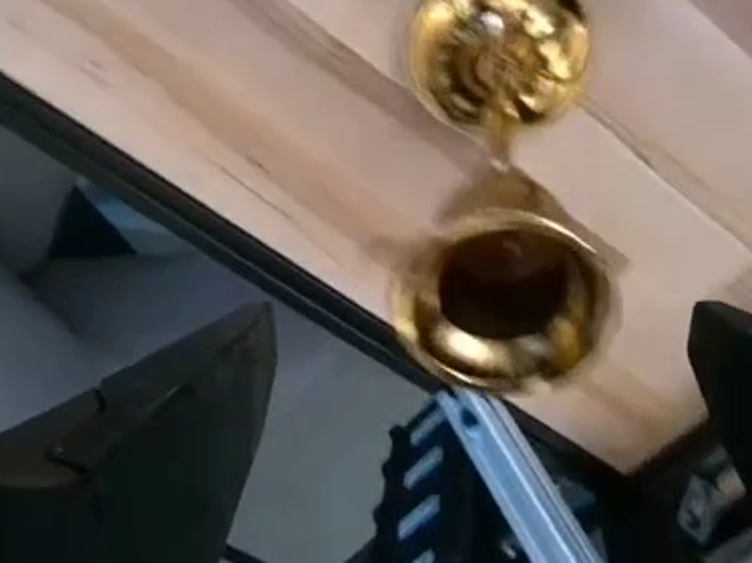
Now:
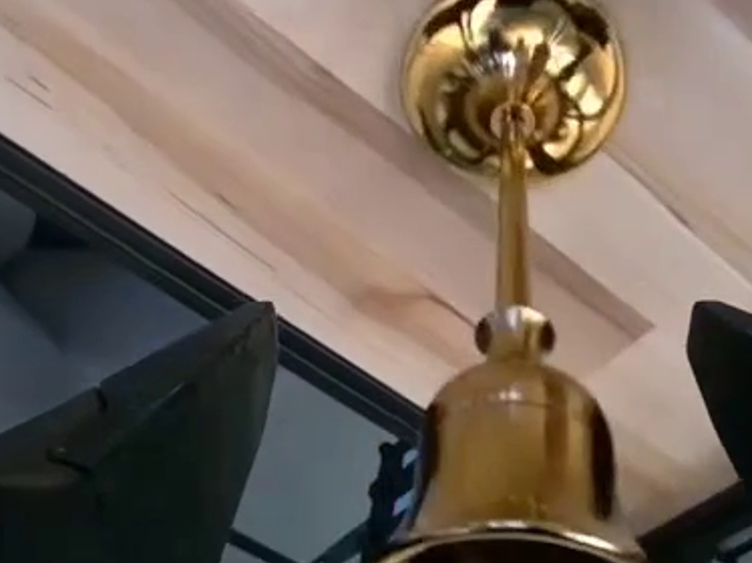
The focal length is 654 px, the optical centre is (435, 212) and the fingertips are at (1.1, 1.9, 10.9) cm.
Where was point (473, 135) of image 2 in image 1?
[472, 94]
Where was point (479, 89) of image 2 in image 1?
[472, 52]
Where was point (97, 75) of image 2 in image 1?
[147, 56]
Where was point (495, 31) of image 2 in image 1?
out of view
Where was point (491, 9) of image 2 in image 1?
out of view
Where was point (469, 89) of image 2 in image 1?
[463, 53]
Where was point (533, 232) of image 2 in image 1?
[520, 175]
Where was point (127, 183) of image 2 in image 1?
[171, 151]
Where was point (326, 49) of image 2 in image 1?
[342, 25]
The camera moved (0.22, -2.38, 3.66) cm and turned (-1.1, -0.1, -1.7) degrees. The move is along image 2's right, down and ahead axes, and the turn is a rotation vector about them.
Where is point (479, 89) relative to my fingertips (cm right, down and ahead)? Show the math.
In image 1: (472, 52)
Lens distortion: small
Without the rotation = (472, 52) rotated by (1.1, 0.1, 1.7) degrees = (478, 40)
Disparity in y = 40 - 89 = -49 px
Pixels from centre = 40 - 212 = -172 px
Depth = (focal length * move down - pixels from centre * move ahead) / disparity = (654 * (-2.38) - (-172) * 3.66) / (-49) = (-1556.52 - (-629.52)) / (-49) = -927 / (-49) = 18.9 cm
Right of the camera = (x - centre x) * depth / focal length = (479 - 435) * 18.9 / 654 = 1.3 cm
Down from the camera = (y - centre y) * depth / focal length = (89 - 212) * 18.9 / 654 = -3.6 cm
From the fingertips = (right, down, depth) - fingertips = (1.3, -3.6, 18.9) - (1.1, 1.9, 10.9) = (0.2, -5.5, 8.0) cm
Is that point where the fingertips would close? no
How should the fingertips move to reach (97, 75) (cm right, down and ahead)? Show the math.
In image 1: (147, 56)
Lens distortion: small
Without the rotation = (147, 56) rotated by (1.1, 0.1, 1.7) degrees = (152, 34)
Disparity in x = 152 - 97 = 55 px
Pixels from centre = 152 - 435 = -283 px
Depth = (focal length * move right - pixels from centre * move ahead) / disparity = (654 * 0.22 - (-283) * 3.66) / 55 = (143.88 - (-1035.78)) / 55 = 1179.66 / 55 = 21.4 cm
Right of the camera = (x - centre x) * depth / focal length = (97 - 435) * 21.4 / 654 = -11.1 cm
Down from the camera = (y - centre y) * depth / focal length = (75 - 212) * 21.4 / 654 = -4.5 cm
From the fingertips = (right, down, depth) - fingertips = (-11.1, -4.5, 21.4) - (1.1, 1.9, 10.9) = (-12.2, -6.4, 10.5) cm
Is that point where the fingertips would close? no
